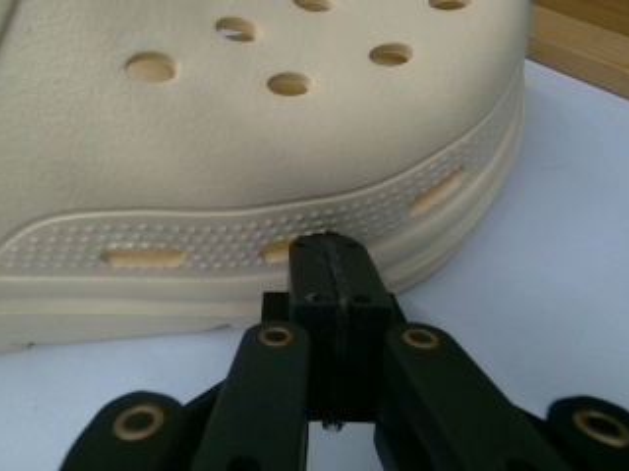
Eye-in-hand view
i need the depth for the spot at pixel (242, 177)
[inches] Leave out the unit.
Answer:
4.0
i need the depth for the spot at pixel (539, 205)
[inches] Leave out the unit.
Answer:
6.1
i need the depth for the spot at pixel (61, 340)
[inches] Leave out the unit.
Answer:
5.1
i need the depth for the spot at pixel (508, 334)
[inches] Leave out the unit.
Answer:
5.4
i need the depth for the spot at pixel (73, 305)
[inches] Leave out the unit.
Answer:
4.0
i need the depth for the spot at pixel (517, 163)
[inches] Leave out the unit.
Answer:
6.4
